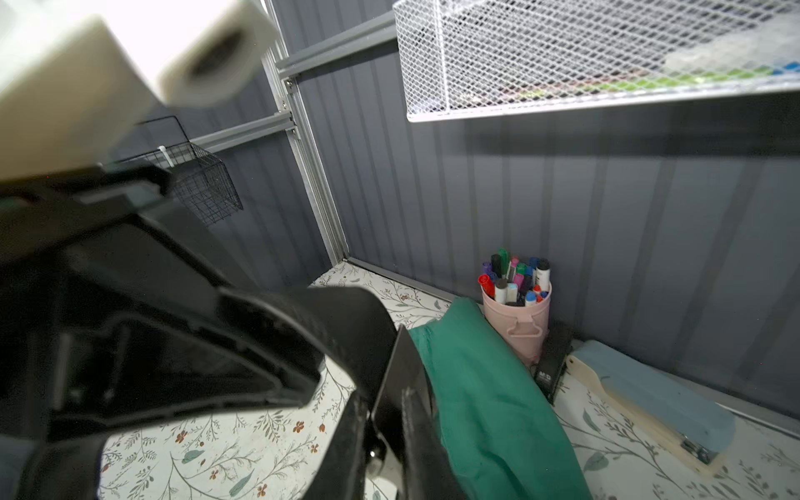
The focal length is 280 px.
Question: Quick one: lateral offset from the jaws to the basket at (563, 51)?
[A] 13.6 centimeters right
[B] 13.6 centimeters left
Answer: [A] 13.6 centimeters right

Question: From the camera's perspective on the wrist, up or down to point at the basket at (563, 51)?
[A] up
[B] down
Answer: [A] up

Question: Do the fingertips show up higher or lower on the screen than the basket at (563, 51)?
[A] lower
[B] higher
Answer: [A] lower

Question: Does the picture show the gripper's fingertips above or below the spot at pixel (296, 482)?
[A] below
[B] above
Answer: [B] above

